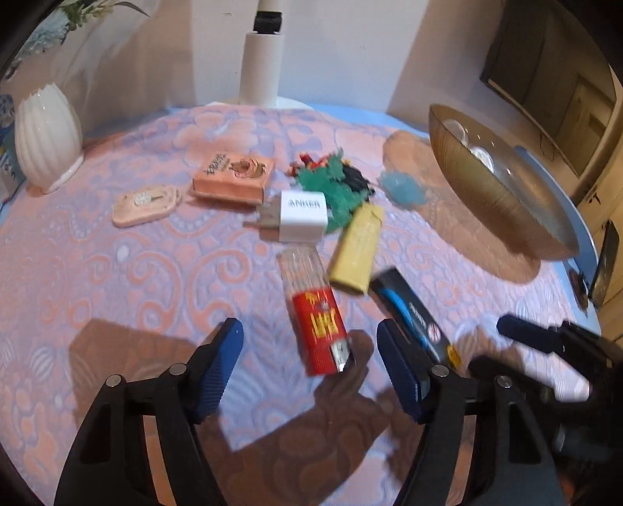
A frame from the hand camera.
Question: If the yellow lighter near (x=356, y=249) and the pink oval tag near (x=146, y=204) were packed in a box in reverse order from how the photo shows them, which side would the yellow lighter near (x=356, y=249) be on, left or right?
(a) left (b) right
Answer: (a) left

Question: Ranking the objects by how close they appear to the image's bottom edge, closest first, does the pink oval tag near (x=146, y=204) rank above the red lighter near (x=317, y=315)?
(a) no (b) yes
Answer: (a) no

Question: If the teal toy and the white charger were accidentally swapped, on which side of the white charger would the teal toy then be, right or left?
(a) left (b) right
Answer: (a) left

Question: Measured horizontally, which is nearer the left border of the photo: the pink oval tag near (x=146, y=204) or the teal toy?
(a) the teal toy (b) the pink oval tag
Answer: (b) the pink oval tag

